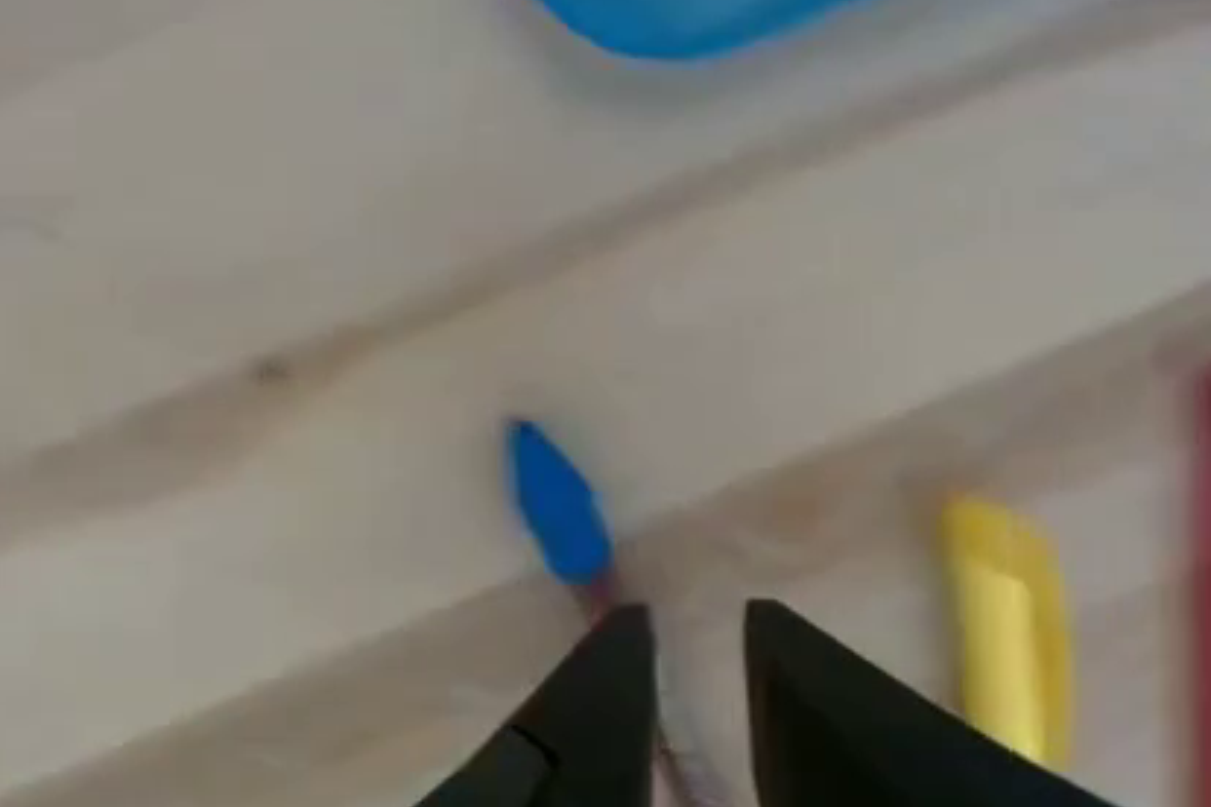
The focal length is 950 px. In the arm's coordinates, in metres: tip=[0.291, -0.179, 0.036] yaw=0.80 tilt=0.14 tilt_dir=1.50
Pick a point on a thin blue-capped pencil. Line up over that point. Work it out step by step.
Thin blue-capped pencil: at (566, 504)
Where the gripper would land: (633, 518)
Gap right in the image ≈ -0.011 m
Gap up in the image ≈ 0.004 m
Image right, in the arm's axes = (cos(yaw), sin(yaw)) = (cos(0.80), sin(0.80)) = (0.697, 0.717)
Image up, in the arm's axes = (-sin(yaw), cos(yaw)) = (-0.717, 0.697)
Move = gap right · image right + gap up · image up = -0.011 · (0.697, 0.717) + 0.004 · (-0.717, 0.697) = (-0.011, -0.005) m
New position = tip + move = (0.291, -0.179) + (-0.011, -0.005) = (0.280, -0.184) m
Distance to move = √((-0.011)² + (-0.005)²) = 0.012 m
Lined up before moving (within 0.02 m)? 0.012 < 0.02, so yes
